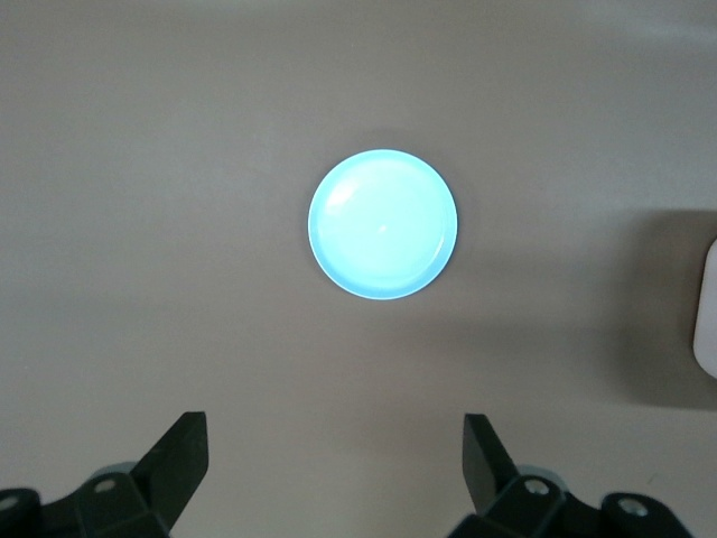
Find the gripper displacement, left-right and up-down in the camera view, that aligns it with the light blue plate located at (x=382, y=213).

Right by 36 mm, up by 104 mm.

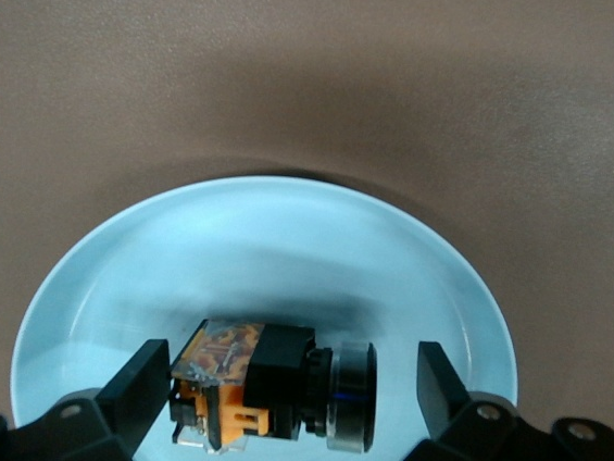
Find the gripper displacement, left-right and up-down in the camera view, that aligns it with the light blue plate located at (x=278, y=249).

Left by 5 mm, up by 46 mm.

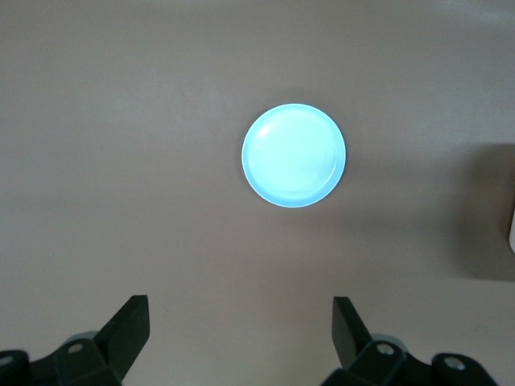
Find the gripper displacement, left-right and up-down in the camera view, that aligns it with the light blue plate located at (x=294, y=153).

Right by 72 mm, up by 105 mm.

